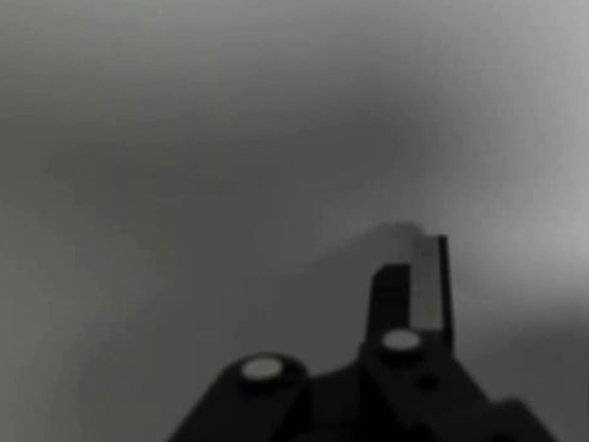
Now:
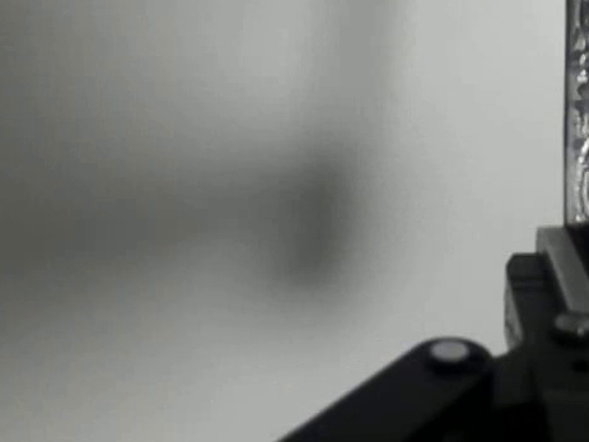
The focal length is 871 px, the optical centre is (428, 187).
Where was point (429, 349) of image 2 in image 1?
on the gripper
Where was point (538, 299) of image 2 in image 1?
on the gripper
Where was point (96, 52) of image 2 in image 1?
out of view
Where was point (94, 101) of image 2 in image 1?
out of view
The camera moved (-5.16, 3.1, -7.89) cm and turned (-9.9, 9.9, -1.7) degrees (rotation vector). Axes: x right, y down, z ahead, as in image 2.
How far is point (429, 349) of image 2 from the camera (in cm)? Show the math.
In image 1: it moves with the camera, so can't triangulate
Depth ≈ 12.1 cm
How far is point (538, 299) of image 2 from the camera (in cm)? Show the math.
In image 1: it moves with the camera, so can't triangulate
Depth ≈ 14.0 cm
